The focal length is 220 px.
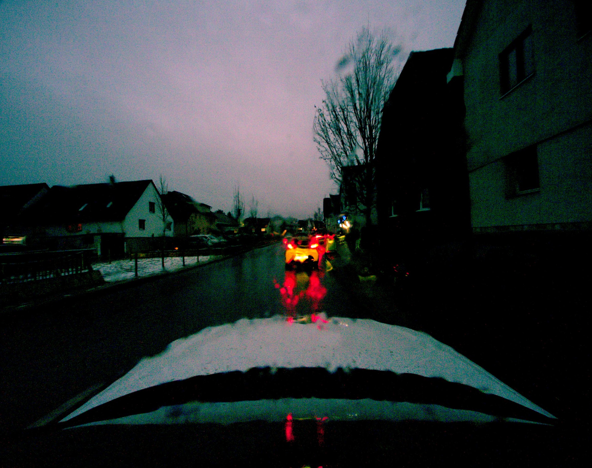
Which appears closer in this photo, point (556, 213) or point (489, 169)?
point (556, 213)

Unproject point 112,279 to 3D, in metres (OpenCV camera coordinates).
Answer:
(-6.53, 1.59, 7.70)

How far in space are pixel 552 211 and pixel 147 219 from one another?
35299 millimetres

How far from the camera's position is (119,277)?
839cm

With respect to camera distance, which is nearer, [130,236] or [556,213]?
[556,213]

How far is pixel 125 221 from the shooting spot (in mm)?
25848

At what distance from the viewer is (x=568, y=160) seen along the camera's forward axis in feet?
15.5

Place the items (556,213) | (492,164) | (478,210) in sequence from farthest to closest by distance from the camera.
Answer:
1. (478,210)
2. (492,164)
3. (556,213)

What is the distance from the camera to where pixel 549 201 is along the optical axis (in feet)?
16.8

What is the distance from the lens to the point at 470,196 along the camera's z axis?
7771 millimetres

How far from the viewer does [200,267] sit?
1089 cm

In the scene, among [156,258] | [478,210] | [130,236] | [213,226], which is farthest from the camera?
[213,226]

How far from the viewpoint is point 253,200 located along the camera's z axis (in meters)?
29.8

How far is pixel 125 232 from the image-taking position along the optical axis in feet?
84.6

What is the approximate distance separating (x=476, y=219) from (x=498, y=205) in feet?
3.35

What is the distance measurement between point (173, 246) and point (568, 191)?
2056cm

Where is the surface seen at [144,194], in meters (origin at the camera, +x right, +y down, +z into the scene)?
(-20.22, -4.90, 28.70)

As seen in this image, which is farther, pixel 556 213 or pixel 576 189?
pixel 556 213

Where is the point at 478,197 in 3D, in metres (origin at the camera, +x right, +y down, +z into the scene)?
(5.93, -1.17, 7.37)

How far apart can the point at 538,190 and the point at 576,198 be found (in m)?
0.85

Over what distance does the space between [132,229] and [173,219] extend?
24.5ft

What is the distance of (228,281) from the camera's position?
24.2 feet

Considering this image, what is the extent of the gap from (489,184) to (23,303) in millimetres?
12423
